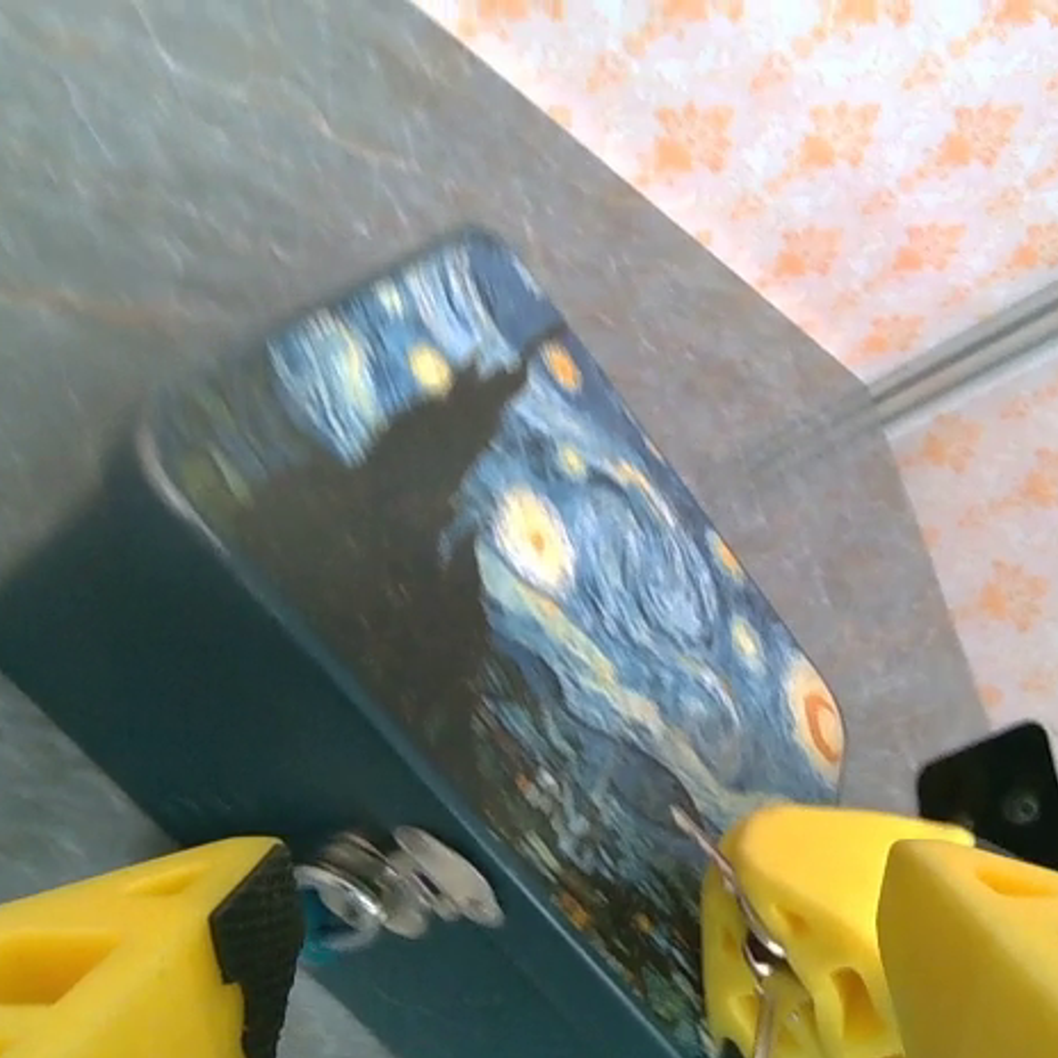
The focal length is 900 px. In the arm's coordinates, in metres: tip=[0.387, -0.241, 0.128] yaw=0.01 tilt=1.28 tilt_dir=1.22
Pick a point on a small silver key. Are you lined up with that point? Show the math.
Small silver key: pixel (400, 885)
Going straight down, the gripper lands at: (86, 1021)
Offset right in the picture: about 0.026 m
Offset up in the picture: about 0.020 m
Picture right, in the arm's axes = (cos(yaw), sin(yaw)) = (cos(0.01), sin(0.01)) = (1.000, 0.010)
Picture up, in the arm's axes = (-sin(yaw), cos(yaw)) = (-0.010, 1.000)
Move = offset right * picture right + offset up * picture up = 0.026 * (1.000, 0.010) + 0.020 * (-0.010, 1.000) = (0.026, 0.020) m
New position = tip + move = (0.387, -0.241) + (0.026, 0.020) = (0.413, -0.221) m
Distance to move = sqrt(0.026^2 + 0.020^2) = 0.033 m
Lined up (within 0.02 m)? 0.033 >= 0.02, so no
